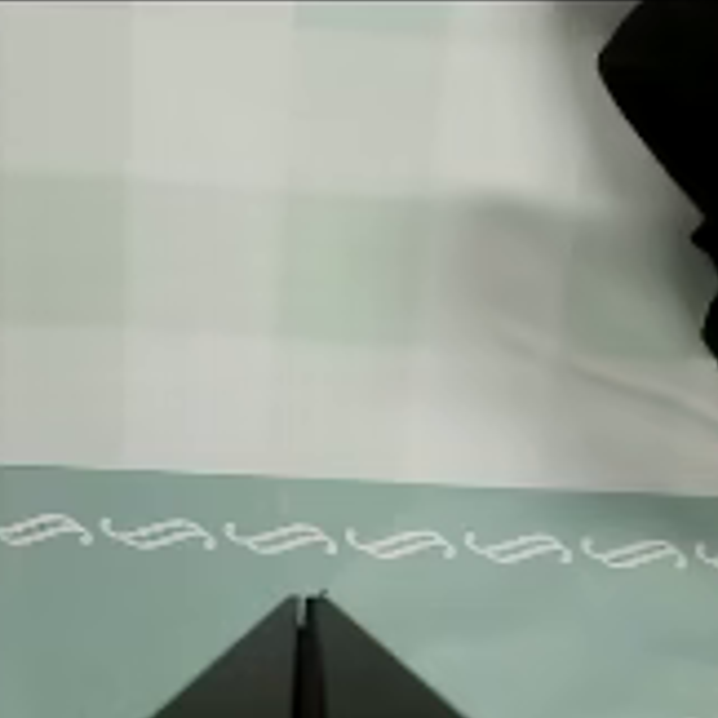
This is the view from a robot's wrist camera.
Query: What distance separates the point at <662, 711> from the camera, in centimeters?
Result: 33.6 centimeters
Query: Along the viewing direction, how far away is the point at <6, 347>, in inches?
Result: 11.1 inches
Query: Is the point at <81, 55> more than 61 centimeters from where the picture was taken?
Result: no
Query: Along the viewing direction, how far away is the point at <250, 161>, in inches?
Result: 11.0 inches
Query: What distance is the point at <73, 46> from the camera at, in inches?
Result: 10.5 inches
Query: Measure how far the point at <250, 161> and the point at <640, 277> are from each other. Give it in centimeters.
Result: 11.8 centimeters
